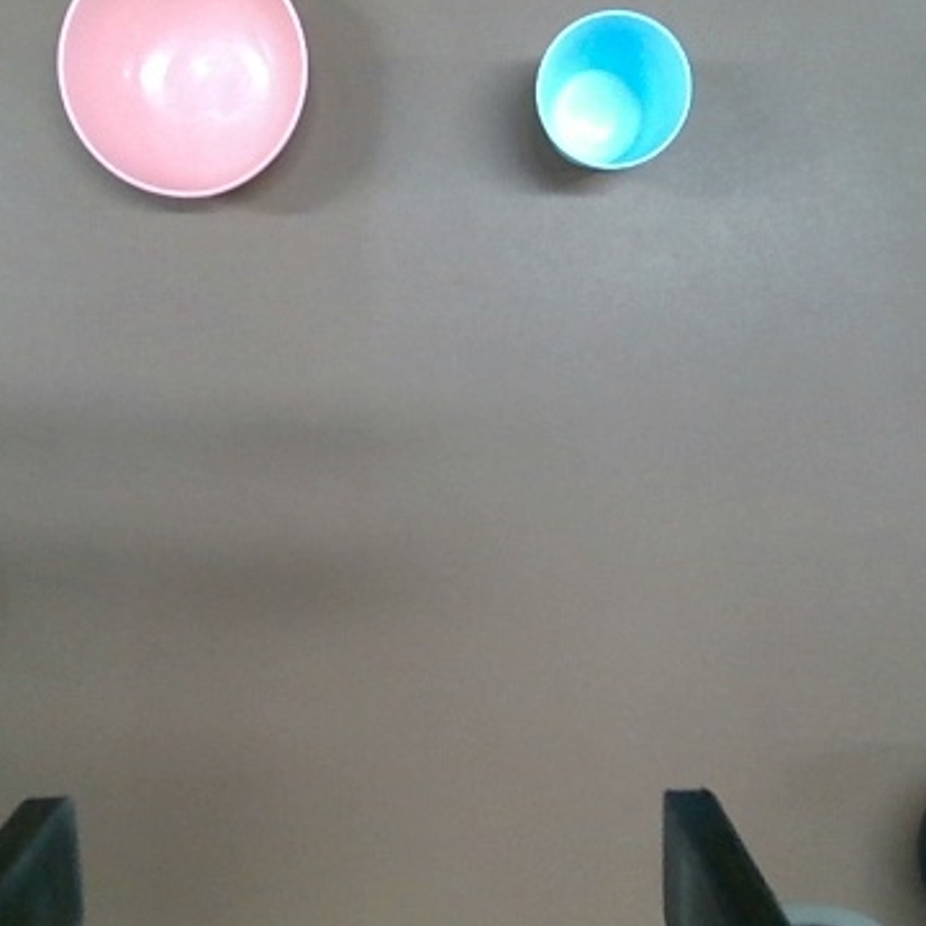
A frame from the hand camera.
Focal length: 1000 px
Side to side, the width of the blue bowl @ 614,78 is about 8.2 cm.
